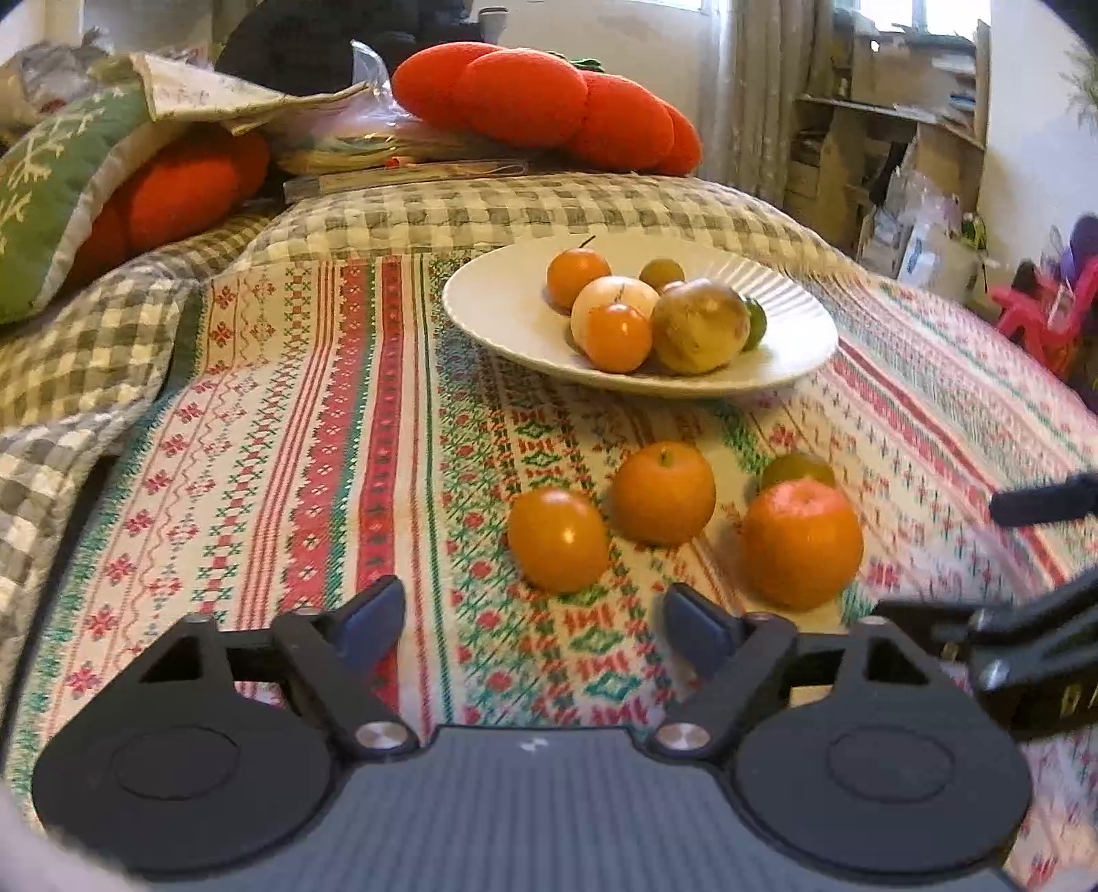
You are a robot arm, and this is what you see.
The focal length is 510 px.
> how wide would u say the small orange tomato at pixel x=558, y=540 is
Approximately 32 mm.
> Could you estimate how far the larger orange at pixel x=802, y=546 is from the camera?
Its depth is about 141 mm.
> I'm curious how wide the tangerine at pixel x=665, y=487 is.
About 38 mm across.
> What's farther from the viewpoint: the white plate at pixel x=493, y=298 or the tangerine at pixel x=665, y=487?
The white plate, I'd say.
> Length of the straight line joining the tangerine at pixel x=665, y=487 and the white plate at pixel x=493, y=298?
I'd say 161 mm.
